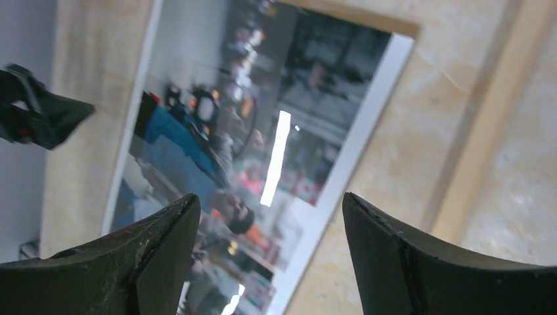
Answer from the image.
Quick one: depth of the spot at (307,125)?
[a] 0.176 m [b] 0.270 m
[b]
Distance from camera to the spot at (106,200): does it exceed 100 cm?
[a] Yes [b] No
[b]
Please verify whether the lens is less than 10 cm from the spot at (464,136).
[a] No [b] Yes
[a]
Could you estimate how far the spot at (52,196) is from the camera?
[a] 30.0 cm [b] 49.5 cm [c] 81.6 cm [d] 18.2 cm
[b]
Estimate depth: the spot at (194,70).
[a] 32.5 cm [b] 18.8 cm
[a]
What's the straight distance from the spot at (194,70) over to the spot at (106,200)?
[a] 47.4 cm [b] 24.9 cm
[b]
